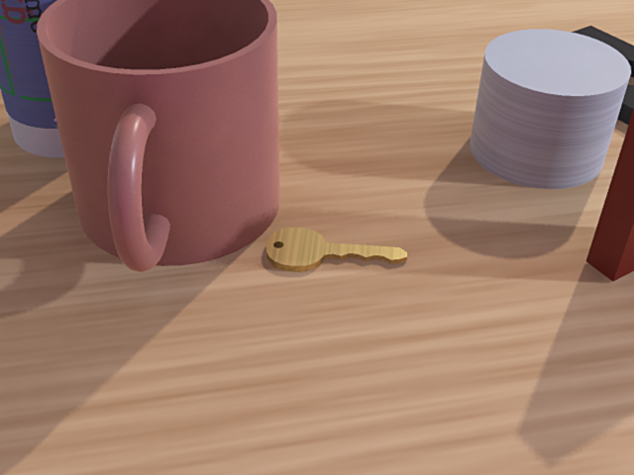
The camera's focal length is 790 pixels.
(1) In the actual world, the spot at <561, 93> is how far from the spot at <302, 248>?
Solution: roughly 12 cm
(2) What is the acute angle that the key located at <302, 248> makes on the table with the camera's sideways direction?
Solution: roughly 5 degrees
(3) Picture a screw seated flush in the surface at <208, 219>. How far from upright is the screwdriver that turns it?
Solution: roughly 90 degrees
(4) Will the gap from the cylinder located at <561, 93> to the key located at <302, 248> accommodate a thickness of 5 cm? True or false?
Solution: true
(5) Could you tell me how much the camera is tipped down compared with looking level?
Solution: roughly 40 degrees
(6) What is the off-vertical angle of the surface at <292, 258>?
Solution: roughly 90 degrees
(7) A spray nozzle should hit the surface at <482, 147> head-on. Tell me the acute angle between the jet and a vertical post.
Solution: roughly 90 degrees
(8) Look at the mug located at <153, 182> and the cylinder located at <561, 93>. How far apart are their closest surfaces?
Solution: roughly 9 cm
